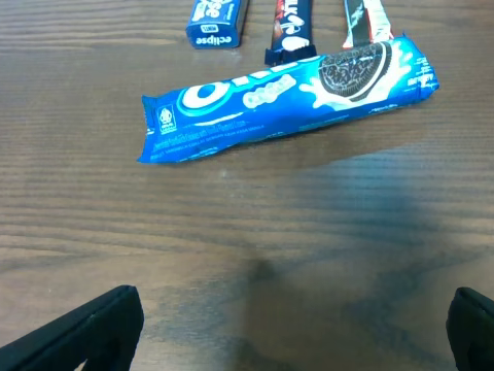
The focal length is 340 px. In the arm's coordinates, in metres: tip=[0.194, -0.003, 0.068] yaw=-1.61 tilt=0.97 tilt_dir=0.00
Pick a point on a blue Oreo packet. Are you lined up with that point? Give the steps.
Blue Oreo packet: at (322, 91)
Spot straight below the gripper: (299, 334)
Offset right in the image ≈ 0.015 m
Offset up in the image ≈ 0.126 m
Image right, in the arm's axes = (cos(yaw), sin(yaw)) = (cos(-1.61), sin(-1.61)) = (-0.039, -0.999)
Image up, in the arm's axes = (-sin(yaw), cos(yaw)) = (0.999, -0.039)
Move = offset right * image right + offset up * image up = 0.015 * (-0.039, -0.999) + 0.126 * (0.999, -0.039) = (0.125, -0.020) m
Target = tip + move = (0.194, -0.003) + (0.125, -0.020) = (0.319, -0.023) m
Length of the move = sqrt(0.125^2 + (-0.020)^2) = 0.127 m
Lined up (within 0.02 m)? 0.127 >= 0.02, so no
